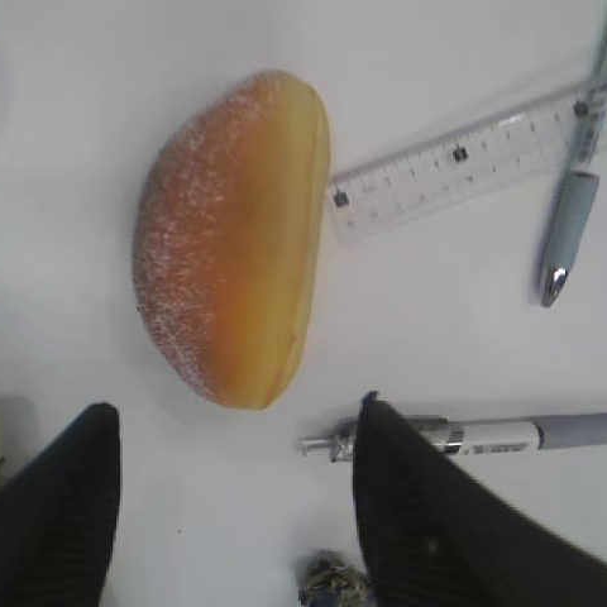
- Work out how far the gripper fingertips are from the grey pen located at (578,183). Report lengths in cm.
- about 19.9 cm
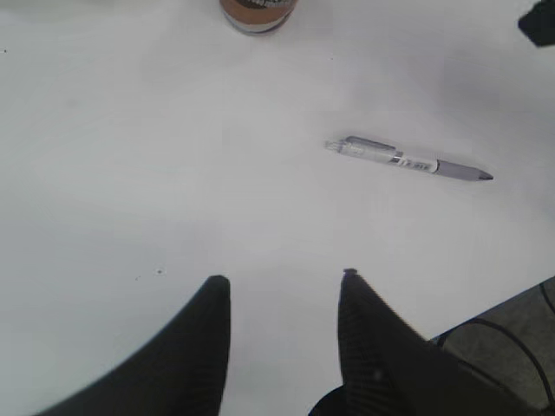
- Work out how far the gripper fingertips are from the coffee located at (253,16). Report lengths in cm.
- about 23.4 cm
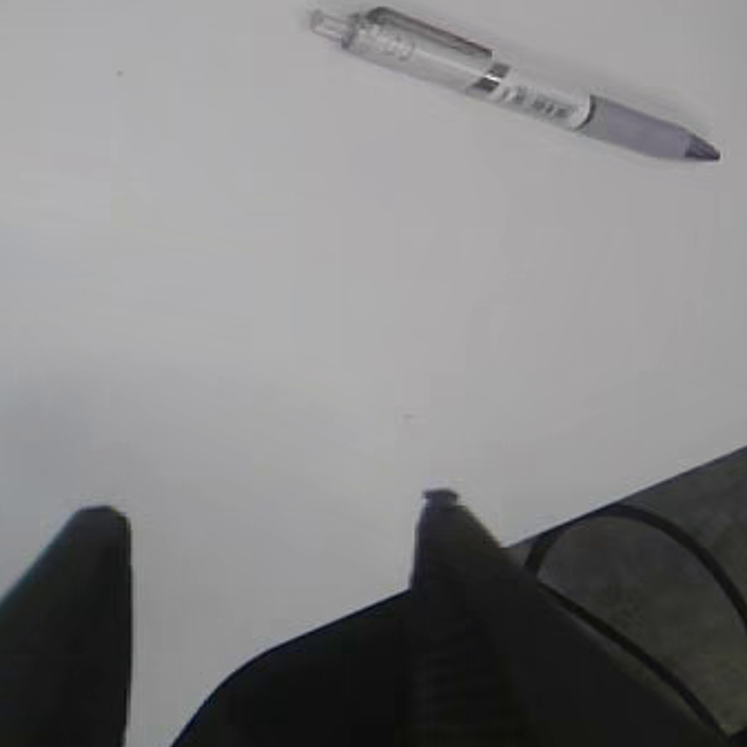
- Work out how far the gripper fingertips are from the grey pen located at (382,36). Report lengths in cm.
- about 22.6 cm
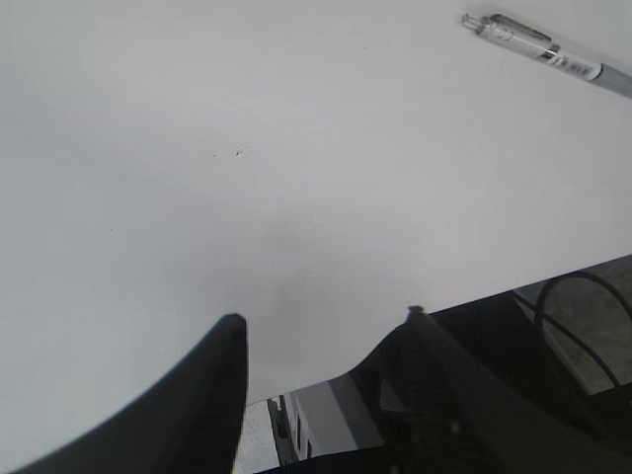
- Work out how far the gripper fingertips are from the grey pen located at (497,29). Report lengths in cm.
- about 24.6 cm
